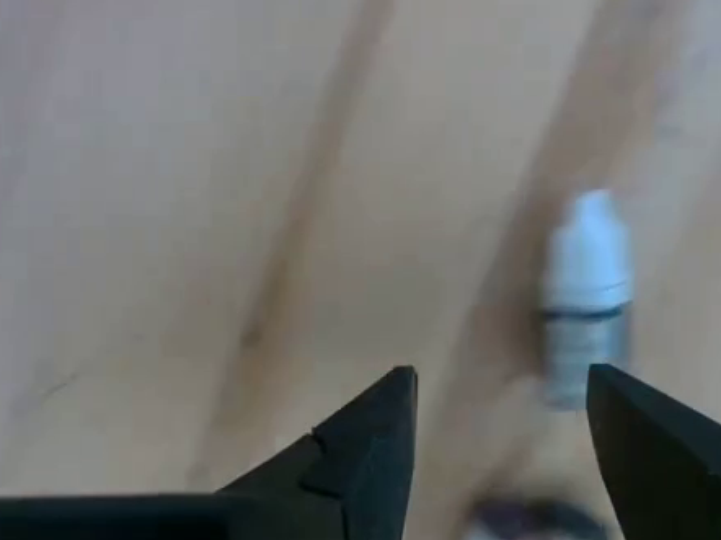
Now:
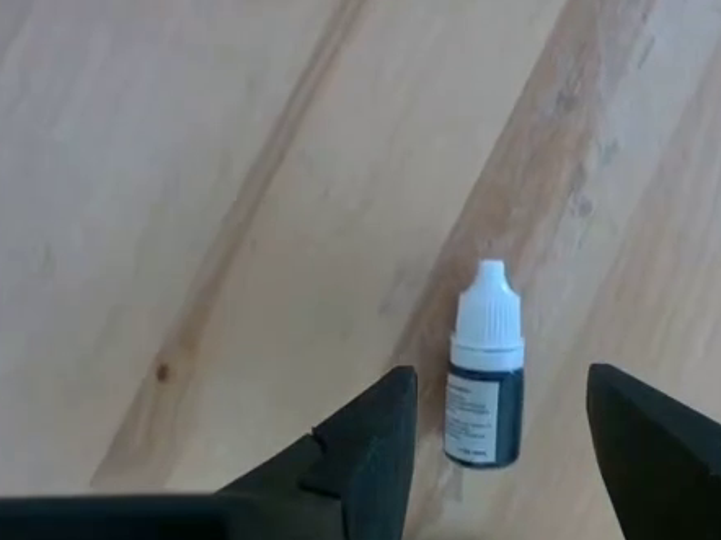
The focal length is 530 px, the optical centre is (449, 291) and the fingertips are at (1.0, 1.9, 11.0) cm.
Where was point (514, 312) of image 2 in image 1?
[606, 247]
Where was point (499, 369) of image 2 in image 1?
[600, 308]
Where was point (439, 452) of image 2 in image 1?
[536, 396]
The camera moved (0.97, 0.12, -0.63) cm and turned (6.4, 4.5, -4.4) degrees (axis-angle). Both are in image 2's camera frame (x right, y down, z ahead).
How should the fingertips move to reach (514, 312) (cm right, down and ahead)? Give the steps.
Same point in image 1: (606, 247)
Lens distortion: small
Corrected for the turn = (606, 247) rotated by (-6.4, -4.5, 4.4) degrees = (562, 317)
Shift in x = 562 - 514 = 48 px
Pixels from centre = 562 - 449 = 113 px
Depth = (focal length * move right - pixels from centre * move ahead) / shift = (530 * 0.97 - 113 * (-0.63)) / 48 = (514.1 - (-71.19)) / 48 = 585.29 / 48 = 12.2 cm
Right of the camera = (x - centre x) * depth / focal length = (514 - 449) * 12.2 / 530 = 1.5 cm
Down from the camera = (y - centre y) * depth / focal length = (312 - 291) * 12.2 / 530 = 0.5 cm
Offset = (right, down, depth) - fingertips = (1.5, 0.5, 12.2) - (1.0, 1.9, 11.0) = (0.5, -1.4, 1.2) cm
Is that point where the fingertips would close? no
